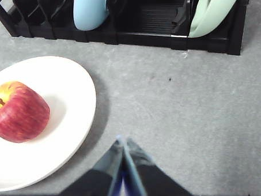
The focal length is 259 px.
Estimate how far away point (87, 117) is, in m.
0.318
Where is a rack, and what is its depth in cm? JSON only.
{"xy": [148, 18], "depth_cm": 42.5}
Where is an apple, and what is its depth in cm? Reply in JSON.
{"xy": [15, 111], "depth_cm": 29.0}
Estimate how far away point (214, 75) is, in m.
0.334
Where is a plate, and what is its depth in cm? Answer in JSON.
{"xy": [67, 90], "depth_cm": 36.8}
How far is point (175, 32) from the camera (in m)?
0.361
